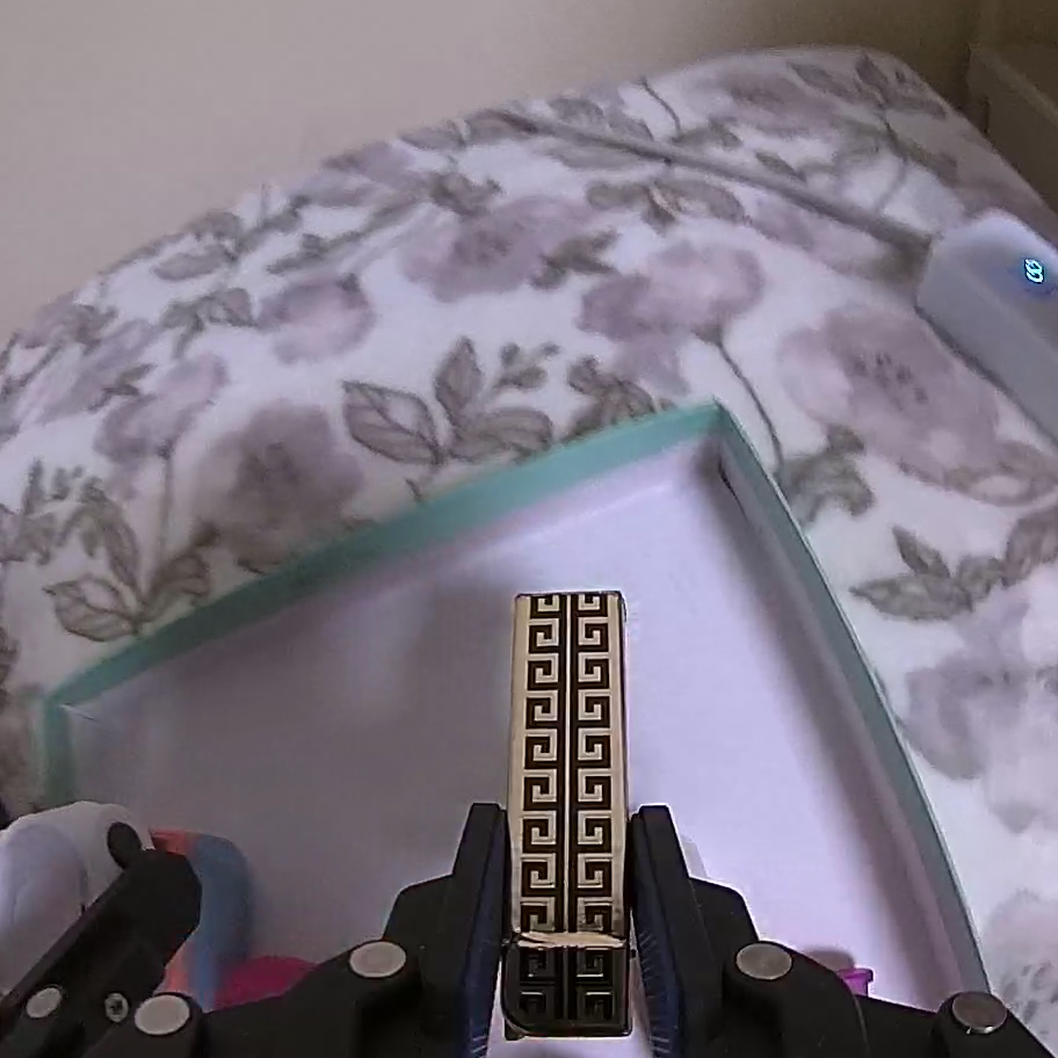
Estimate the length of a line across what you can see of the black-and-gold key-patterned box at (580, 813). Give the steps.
Real size ≈ 2.0 cm
Edges: (508, 813), (628, 813)
Apparent size = 628 - 508 = 120 px
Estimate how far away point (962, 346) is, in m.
0.203
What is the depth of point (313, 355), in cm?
25.1
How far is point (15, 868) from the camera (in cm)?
10.8
